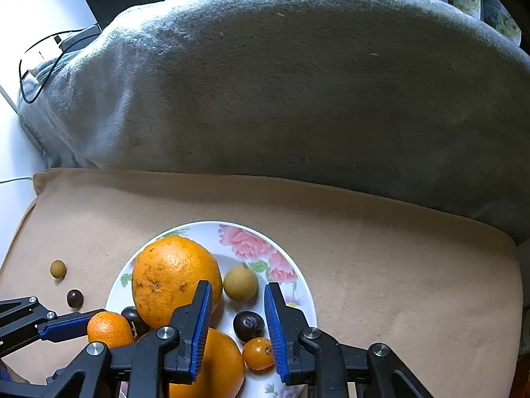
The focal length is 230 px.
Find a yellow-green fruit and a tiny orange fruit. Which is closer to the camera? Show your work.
Yellow-green fruit: at (240, 282), depth ≈ 16.4 cm
Tiny orange fruit: at (257, 353), depth ≈ 13.8 cm
Compare the depths: 13.8 < 16.4
Closer: tiny orange fruit
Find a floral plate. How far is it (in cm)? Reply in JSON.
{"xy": [272, 247], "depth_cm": 17.4}
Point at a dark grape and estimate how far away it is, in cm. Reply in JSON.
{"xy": [75, 297], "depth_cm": 22.2}
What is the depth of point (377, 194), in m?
0.186
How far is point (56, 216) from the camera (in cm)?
33.4
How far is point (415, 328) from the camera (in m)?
0.135
